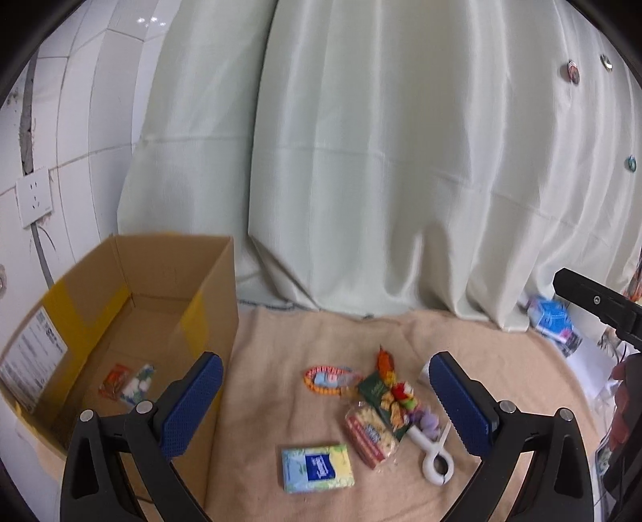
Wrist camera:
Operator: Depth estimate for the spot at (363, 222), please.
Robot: 427 millimetres
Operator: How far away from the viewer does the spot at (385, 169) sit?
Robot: 378 millimetres
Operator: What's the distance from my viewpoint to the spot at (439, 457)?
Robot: 241 millimetres
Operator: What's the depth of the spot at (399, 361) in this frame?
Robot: 424 millimetres
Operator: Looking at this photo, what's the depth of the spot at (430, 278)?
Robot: 465 millimetres
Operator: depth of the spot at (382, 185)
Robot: 394 millimetres
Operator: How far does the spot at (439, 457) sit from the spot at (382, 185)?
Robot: 434 millimetres
